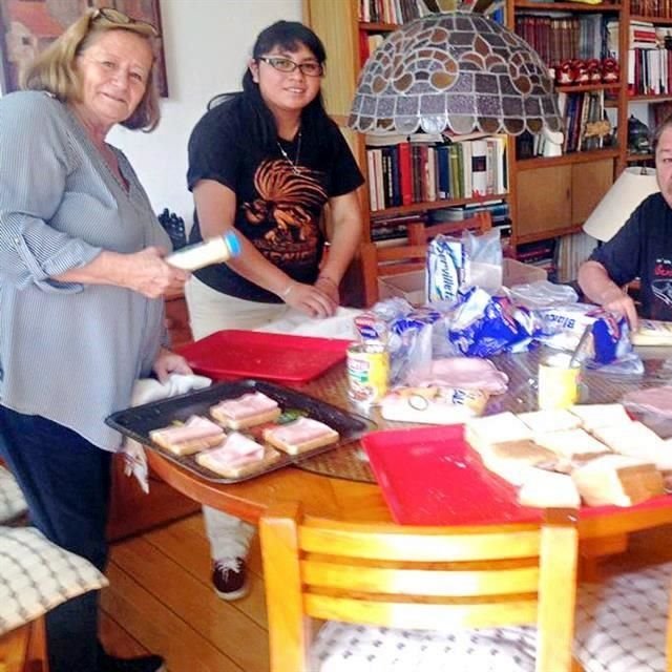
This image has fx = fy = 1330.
The camera is separated from the cardboard box at column 418, row 280 by 3.0 m.
The camera is separated from the plastic bread bag at column 601, row 340 by 2.3 m.
The camera depth at the black baking tray is 2.1 m.
Of pixel column 222, row 289 and pixel column 118, row 309, the camera is closer to pixel column 118, row 309.
Seen from the camera, pixel column 662, row 12 lies at a depth of 4.4 m.
